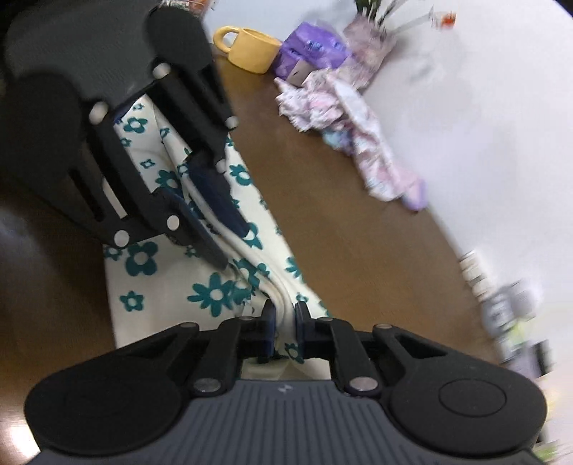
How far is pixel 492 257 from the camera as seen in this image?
0.461 meters

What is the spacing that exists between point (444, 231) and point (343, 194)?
32.2 centimetres

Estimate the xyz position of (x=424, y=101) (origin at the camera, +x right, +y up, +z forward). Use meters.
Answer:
(0.331, 0.338, 0.516)

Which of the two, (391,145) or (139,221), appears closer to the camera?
(139,221)

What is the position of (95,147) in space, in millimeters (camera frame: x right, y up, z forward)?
(-73, 36, 79)

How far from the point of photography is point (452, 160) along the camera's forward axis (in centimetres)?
50.1

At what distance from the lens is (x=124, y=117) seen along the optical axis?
0.715 ft

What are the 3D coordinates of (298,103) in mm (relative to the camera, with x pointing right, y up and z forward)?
(21, 240, 418)

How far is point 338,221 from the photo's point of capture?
1.046ft

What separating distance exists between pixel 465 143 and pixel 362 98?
11.98 inches

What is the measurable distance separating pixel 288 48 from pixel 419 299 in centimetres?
55.2

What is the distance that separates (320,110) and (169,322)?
0.380m

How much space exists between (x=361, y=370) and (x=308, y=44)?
0.588 meters

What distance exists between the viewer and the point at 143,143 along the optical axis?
213mm

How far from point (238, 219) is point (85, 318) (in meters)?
0.118

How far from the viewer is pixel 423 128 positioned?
21.10 inches

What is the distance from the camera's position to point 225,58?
457 mm

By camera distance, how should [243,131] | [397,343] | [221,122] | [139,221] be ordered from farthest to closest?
[243,131]
[221,122]
[139,221]
[397,343]

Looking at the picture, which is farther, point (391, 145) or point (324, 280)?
point (391, 145)

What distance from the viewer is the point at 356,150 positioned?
41.5 centimetres

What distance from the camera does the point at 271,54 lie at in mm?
453

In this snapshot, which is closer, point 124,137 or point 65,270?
point 65,270

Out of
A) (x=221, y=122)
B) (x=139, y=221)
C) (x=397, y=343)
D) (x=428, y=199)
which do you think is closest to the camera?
(x=397, y=343)
